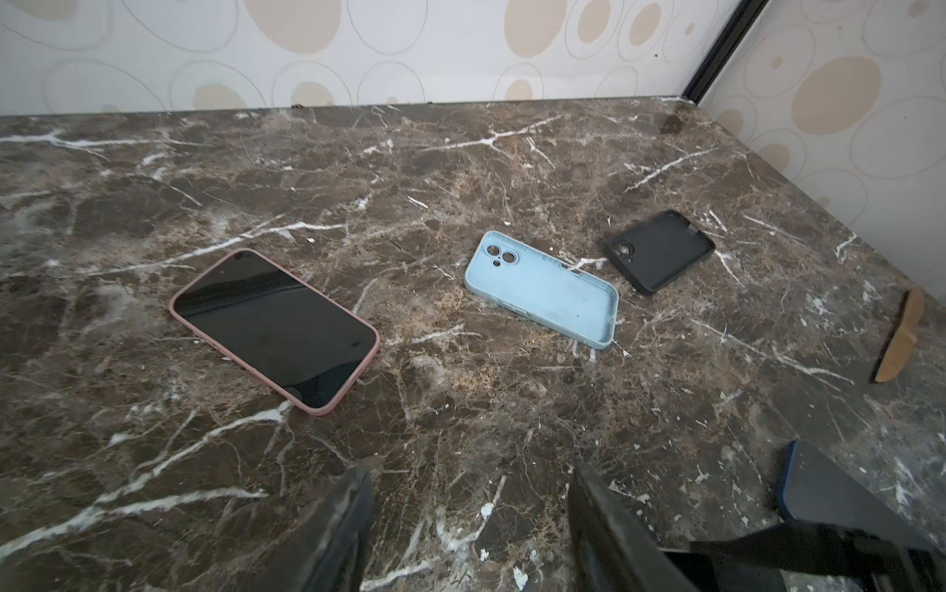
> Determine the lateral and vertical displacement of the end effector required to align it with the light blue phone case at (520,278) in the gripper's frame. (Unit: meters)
0.056 meters right; 0.048 meters down.
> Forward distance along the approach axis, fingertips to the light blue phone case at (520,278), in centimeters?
Approx. 24.5 centimeters.
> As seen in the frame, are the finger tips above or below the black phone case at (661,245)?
Below.
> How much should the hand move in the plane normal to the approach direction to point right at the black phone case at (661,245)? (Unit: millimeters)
237 millimeters right; 41 millimeters down.
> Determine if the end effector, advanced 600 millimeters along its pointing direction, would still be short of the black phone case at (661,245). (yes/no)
No.
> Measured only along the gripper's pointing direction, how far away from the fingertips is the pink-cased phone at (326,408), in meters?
Approx. 0.115 meters.
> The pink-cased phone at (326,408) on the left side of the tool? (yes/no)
Yes.
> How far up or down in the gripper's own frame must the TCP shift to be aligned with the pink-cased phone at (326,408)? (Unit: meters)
0.083 meters down.
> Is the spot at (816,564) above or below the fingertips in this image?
Below.
